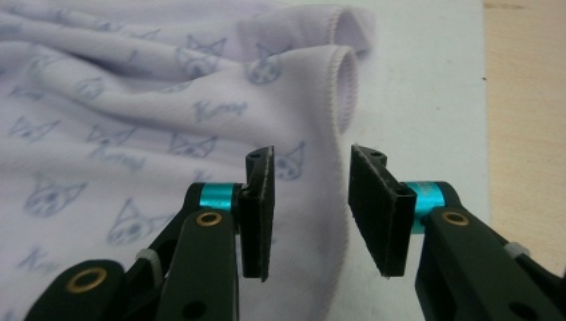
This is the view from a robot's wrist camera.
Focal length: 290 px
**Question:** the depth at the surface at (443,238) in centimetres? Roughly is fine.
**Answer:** 6 cm

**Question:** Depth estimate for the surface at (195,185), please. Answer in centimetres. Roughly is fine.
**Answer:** 8 cm

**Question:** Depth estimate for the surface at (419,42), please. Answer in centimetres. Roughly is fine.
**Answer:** 23 cm

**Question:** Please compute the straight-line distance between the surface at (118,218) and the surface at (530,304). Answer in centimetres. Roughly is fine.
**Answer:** 15 cm

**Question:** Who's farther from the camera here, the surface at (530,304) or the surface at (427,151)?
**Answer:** the surface at (427,151)

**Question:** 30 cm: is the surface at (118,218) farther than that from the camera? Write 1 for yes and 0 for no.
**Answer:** 0

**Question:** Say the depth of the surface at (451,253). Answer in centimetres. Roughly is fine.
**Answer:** 6 cm

